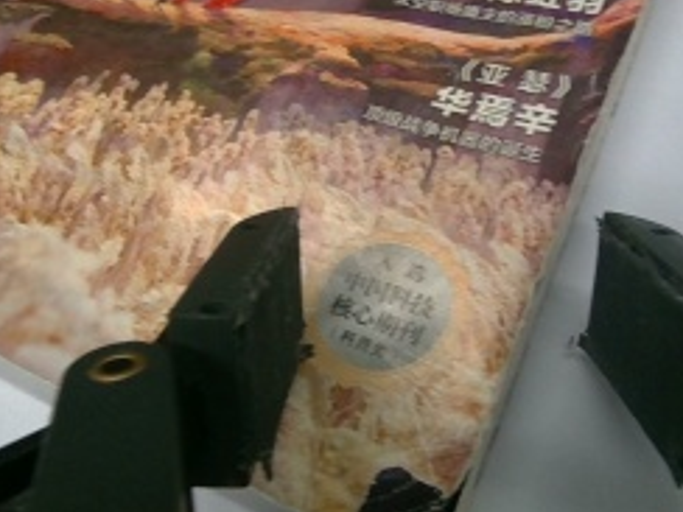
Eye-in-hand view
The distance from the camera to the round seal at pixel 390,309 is 0.107 metres.
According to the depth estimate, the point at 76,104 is 0.144 metres from the camera.
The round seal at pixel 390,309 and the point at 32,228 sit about 0.072 metres from each other.
